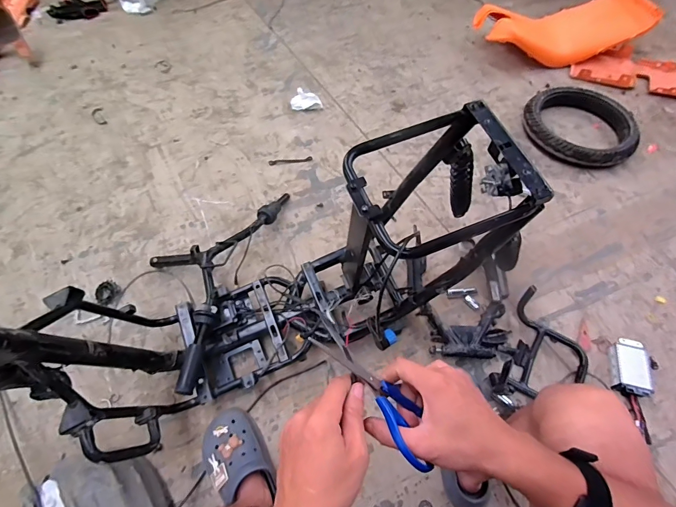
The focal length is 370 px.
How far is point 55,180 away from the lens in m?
1.148

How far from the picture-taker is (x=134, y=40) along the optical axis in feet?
5.105

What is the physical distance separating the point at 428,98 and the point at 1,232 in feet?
4.545

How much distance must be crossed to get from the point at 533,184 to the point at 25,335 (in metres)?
0.744

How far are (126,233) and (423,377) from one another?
0.980 m

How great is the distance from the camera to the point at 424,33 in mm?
1619

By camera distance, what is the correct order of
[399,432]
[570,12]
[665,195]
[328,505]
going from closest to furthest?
[328,505] → [399,432] → [665,195] → [570,12]

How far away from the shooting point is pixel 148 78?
1.427 meters

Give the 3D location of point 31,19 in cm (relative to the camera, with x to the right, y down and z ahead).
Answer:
(-127.1, -96.6, 163.1)

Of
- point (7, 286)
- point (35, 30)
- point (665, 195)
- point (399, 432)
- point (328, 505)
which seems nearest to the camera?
point (328, 505)

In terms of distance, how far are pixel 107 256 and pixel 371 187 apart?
0.760 m

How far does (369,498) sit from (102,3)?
6.934 ft

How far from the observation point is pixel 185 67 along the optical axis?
147.1 centimetres

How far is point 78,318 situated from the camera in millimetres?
892

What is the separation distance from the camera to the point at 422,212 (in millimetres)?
1089

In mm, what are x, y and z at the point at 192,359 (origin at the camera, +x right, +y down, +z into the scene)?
(-292, 216, 744)

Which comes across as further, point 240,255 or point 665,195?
point 665,195

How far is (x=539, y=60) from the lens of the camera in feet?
4.844

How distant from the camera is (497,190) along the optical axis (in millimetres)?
618

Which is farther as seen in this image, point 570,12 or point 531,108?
point 570,12

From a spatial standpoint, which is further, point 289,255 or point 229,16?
point 229,16

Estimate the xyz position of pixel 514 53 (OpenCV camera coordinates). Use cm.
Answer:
(70.5, -79.1, 150.8)

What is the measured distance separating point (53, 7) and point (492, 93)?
6.035ft
